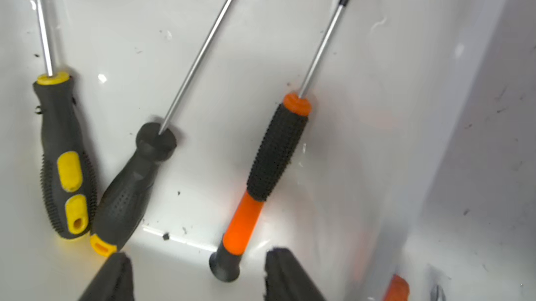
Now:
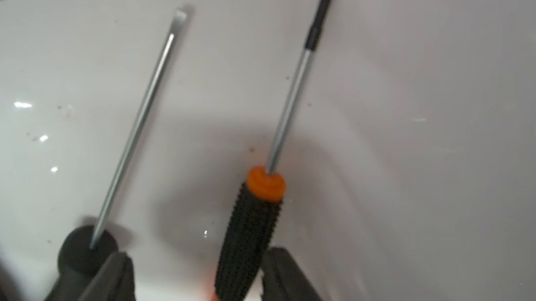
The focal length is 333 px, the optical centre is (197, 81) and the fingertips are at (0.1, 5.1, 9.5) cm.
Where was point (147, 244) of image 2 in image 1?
[199, 143]
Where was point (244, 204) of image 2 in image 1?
[279, 117]
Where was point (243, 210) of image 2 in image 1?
[277, 122]
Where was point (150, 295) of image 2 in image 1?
[191, 195]
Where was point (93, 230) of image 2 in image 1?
[160, 126]
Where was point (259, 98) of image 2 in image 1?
[297, 46]
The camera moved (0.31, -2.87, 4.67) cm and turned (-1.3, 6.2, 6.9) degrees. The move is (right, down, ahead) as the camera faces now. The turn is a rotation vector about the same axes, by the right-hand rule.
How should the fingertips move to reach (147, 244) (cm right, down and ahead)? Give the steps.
In image 1: (199, 143)
Lens distortion: small
Corrected for the turn = (199, 143) rotated by (1.3, -6.2, -6.9) degrees = (170, 137)
Parallax in y = 137 − 244 = -107 px
Pixels from centre = 137 − 81 = 56 px
Depth = (focal length × move down − pixels from centre × move ahead) ÷ parallax = (333 × (-2.87) − 56 × 4.67) ÷ (-107) = (-955.71 − 261.52) ÷ (-107) = -1217.23 ÷ (-107) = 11.4 cm
Right of the camera ≈ -1.7 cm
Down from the camera ≈ 5.2 cm
From the fingertips = (right, down, depth) − fingertips = (-1.7, 5.2, 11.4) − (0.1, 5.1, 9.5) = (-1.8, 0.1, 1.9) cm
Would the fingertips close on that exact spot? no
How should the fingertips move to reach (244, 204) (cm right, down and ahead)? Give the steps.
In image 1: (279, 117)
Lens distortion: small
Corrected for the turn = (279, 117) rotated by (1.3, -6.2, -6.9) degrees = (245, 101)
Parallax in y = 101 − 204 = -103 px
Pixels from centre = 101 − 81 = 20 px
Depth = (focal length × move down − pixels from centre × move ahead) ÷ parallax = (333 × (-2.87) − 20 × 4.67) ÷ (-103) = (-955.71 − 93.4) ÷ (-103) = -1049.11 ÷ (-103) = 10.2 cm
Right of the camera ≈ 1.4 cm
Down from the camera ≈ 3.5 cm
From the fingertips = (right, down, depth) − fingertips = (1.4, 3.5, 10.2) − (0.1, 5.1, 9.5) = (1.3, -1.6, 0.7) cm
Would the fingertips close on that exact spot? maybe
